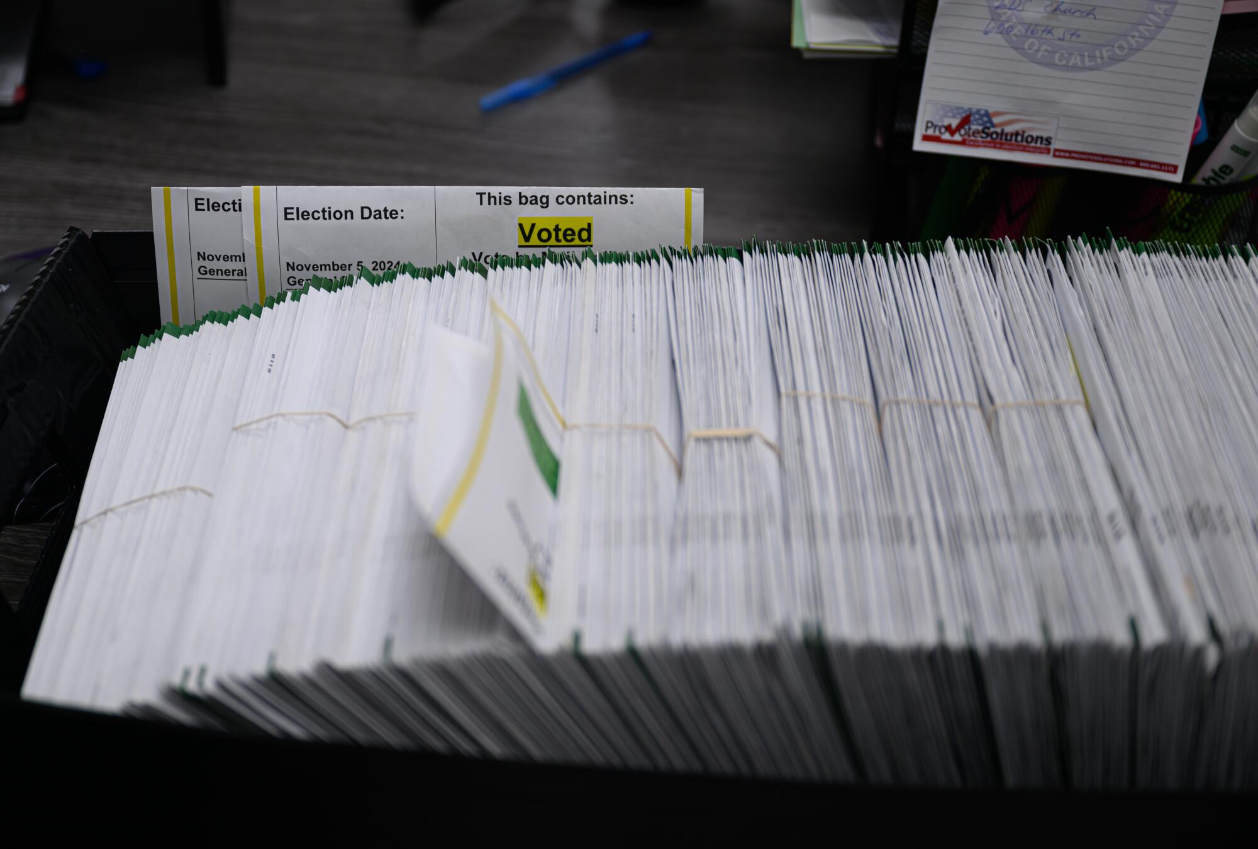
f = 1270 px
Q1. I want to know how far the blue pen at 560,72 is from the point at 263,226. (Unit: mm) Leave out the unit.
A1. 541

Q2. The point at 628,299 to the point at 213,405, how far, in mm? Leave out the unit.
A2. 128

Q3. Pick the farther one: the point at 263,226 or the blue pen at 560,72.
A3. blue pen at 560,72

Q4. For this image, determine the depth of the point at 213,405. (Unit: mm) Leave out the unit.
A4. 379

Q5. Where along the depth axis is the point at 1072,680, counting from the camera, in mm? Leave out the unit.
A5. 298

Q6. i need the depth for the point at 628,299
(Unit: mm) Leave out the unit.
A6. 389

